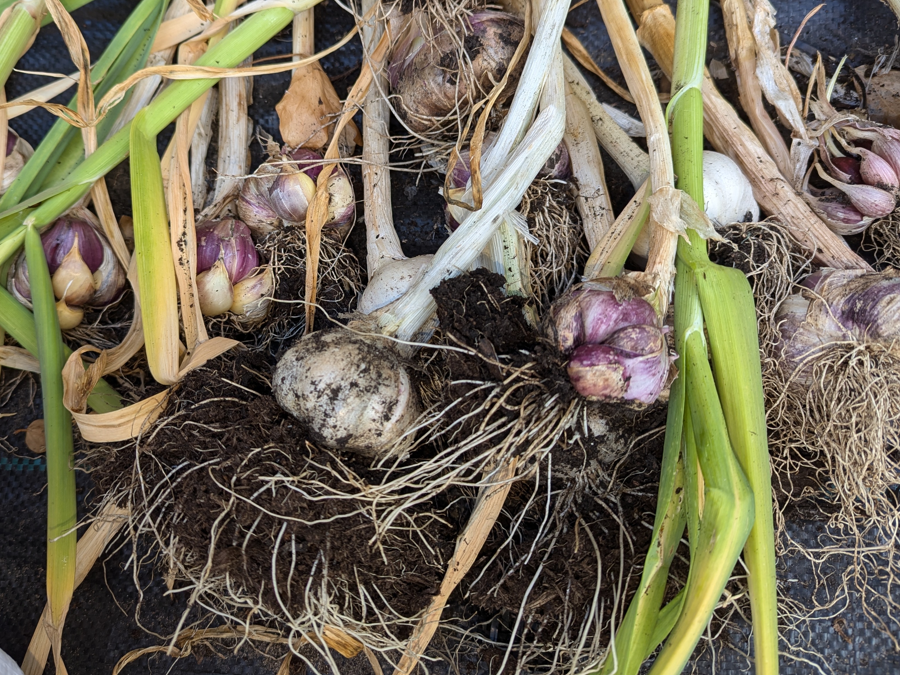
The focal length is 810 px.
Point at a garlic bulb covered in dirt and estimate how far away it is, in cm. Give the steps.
Position in the image: (346, 391)
Endpoints: (282, 356), (408, 427)
Apparent size = √((408 - 282)² + (427 - 356)²) = 145 px
True size ≈ 5.0 cm
Depth = focal length × true size / apparent size = 810 × 5.0 / 145 = 27.9 cm
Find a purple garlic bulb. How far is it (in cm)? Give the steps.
Position in the image: (610, 341)
Endpoints: (568, 291), (656, 399)
Apparent size = √((656 - 568)² + (399 - 291)²) = 139 px
True size ≈ 4.4 cm
Depth = focal length × true size / apparent size = 810 × 4.4 / 139 = 25.6 cm
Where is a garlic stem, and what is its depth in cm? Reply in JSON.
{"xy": [375, 142], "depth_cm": 34.9}
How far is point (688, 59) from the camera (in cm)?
30.6
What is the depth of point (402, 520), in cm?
28.3
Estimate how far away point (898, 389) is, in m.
0.293
